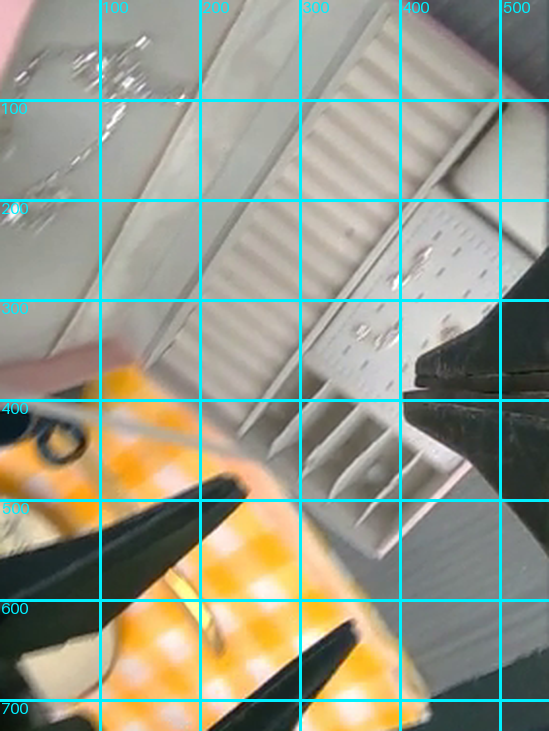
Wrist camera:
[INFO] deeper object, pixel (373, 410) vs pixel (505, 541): Pixel (505, 541).
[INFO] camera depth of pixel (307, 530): 0.510m.
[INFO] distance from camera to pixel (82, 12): 0.233m.
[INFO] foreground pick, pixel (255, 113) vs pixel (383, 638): Pixel (255, 113).
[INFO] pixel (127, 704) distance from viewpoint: 0.623m.
